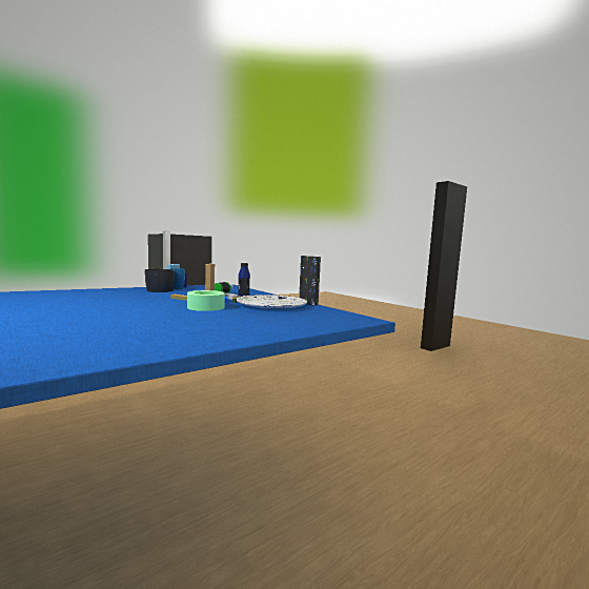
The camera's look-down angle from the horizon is 8 deg.
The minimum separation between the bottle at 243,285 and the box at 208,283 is 9.2cm.
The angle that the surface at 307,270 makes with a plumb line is 0 deg.
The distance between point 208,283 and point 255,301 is 17.9cm.
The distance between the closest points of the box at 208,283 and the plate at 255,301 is 11.0cm.
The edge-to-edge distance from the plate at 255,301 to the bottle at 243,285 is 4.4cm.
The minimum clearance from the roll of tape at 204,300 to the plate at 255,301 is 4.5cm.
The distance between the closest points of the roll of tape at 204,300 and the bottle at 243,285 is 17.1cm.
